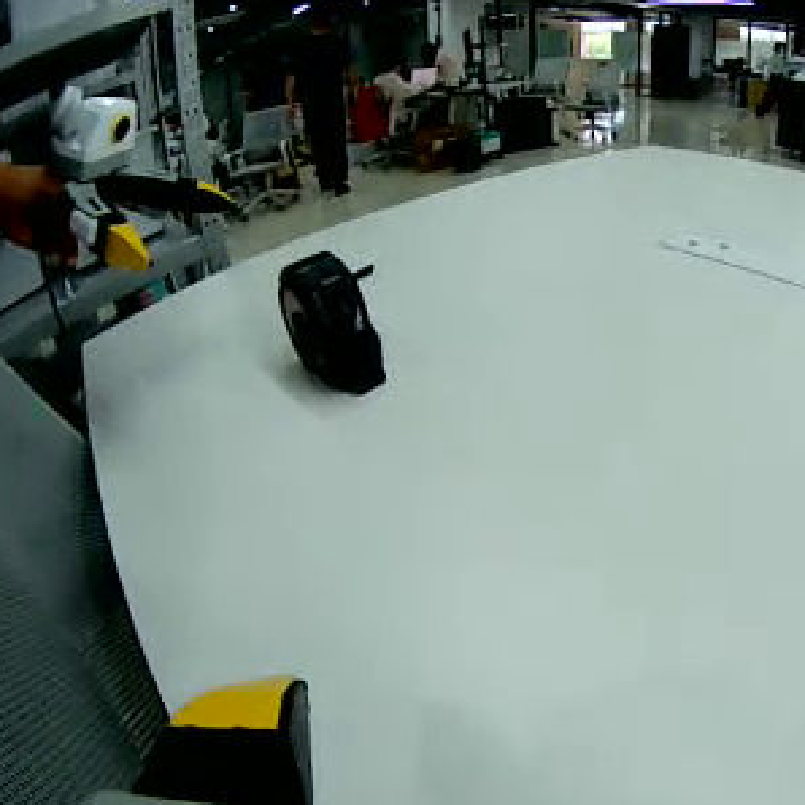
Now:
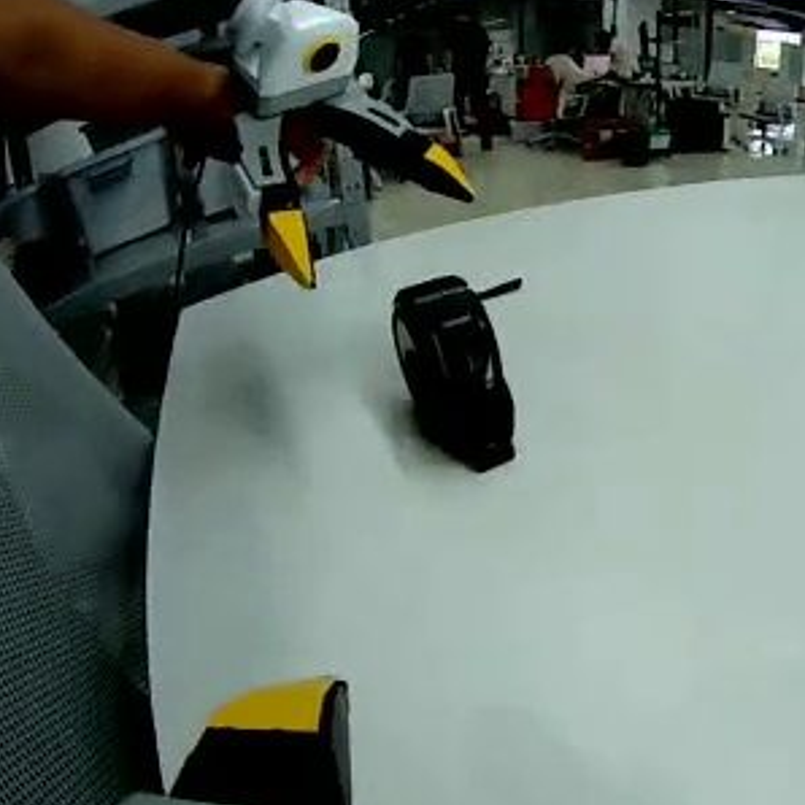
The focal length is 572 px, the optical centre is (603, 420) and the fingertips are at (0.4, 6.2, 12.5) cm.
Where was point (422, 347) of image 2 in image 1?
[307, 305]
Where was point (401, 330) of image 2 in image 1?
[288, 298]
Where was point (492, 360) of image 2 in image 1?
[360, 311]
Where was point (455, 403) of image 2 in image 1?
[334, 347]
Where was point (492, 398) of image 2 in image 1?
[363, 336]
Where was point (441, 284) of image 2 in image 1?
[314, 258]
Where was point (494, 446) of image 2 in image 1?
[366, 371]
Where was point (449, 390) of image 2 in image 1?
[330, 335]
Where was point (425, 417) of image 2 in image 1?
[312, 366]
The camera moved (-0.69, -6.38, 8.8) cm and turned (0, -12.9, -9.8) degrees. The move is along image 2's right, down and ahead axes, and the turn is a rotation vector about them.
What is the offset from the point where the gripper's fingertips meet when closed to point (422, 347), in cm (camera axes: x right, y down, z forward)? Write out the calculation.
Match in image 1: (307, 305)
Lens distortion: too large to triangulate
Depth ≈ 29.5 cm
Right of the camera ≈ -9.7 cm
Down from the camera ≈ -3.9 cm
Offset = (right, down, depth) - fingertips = (-9.7, -3.9, 29.5) - (0.4, 6.2, 12.5) = (-10.1, -10.1, 17.0) cm
Between the fingers? no
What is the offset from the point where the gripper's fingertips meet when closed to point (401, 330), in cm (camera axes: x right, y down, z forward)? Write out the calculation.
Match in image 1: (288, 298)
Lens distortion: too large to triangulate
Depth ≈ 31.4 cm
Right of the camera ≈ -11.7 cm
Down from the camera ≈ -5.2 cm
Offset = (right, down, depth) - fingertips = (-11.7, -5.2, 31.4) - (0.4, 6.2, 12.5) = (-12.1, -11.4, 18.9) cm
Between the fingers? no
